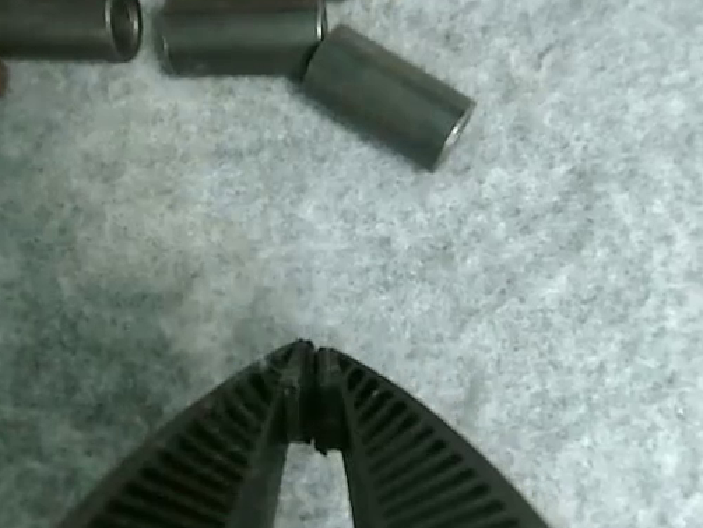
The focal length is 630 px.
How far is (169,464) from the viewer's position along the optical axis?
9.1cm

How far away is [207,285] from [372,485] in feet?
0.20

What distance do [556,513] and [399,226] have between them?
0.218ft

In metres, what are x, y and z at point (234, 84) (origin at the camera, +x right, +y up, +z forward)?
(-0.026, 0.040, 0.141)

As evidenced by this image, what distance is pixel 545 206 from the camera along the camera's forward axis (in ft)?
0.45

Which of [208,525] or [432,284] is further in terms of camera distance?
[432,284]

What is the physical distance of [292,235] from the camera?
0.14 m

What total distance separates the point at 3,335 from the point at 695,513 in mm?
147

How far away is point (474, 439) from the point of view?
0.13 meters

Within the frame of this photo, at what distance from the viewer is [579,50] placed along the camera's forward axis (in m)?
0.14

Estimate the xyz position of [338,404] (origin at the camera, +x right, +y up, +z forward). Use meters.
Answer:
(-0.002, -0.024, 0.111)

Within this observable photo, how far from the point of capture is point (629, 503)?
0.422 feet

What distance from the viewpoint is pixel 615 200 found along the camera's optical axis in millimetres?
136

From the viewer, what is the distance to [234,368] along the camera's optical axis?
0.437 feet

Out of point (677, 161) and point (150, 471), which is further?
point (677, 161)

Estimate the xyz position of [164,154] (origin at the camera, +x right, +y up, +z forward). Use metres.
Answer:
(-0.041, 0.024, 0.139)

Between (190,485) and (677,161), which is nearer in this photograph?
(190,485)

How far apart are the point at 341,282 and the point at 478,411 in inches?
1.53

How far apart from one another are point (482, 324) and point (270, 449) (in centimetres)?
5.5

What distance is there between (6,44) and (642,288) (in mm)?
145

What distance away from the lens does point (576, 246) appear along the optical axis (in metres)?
0.14
